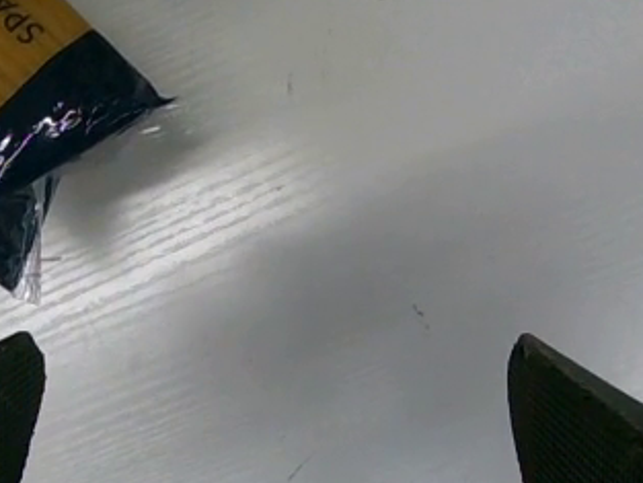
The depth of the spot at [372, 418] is 31.9 cm.
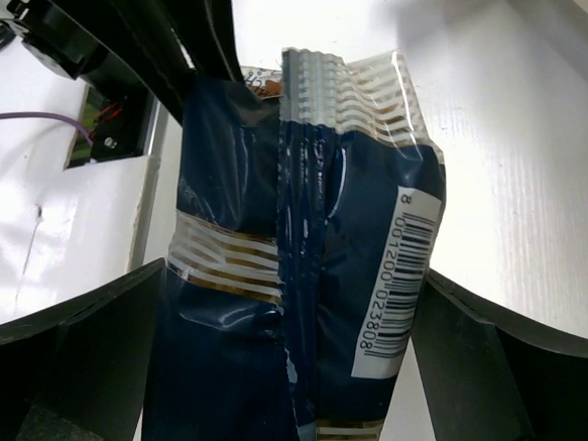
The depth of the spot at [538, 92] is 31.4 cm.
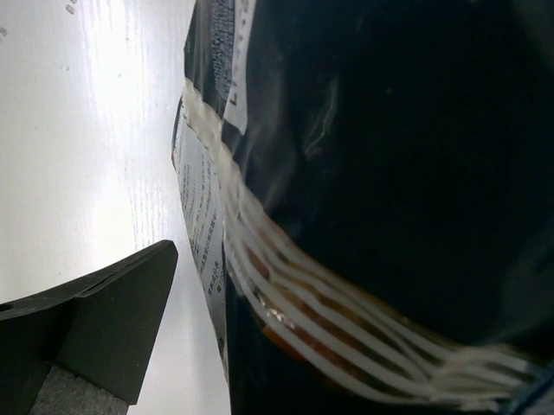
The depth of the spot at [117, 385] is 10.0 cm.
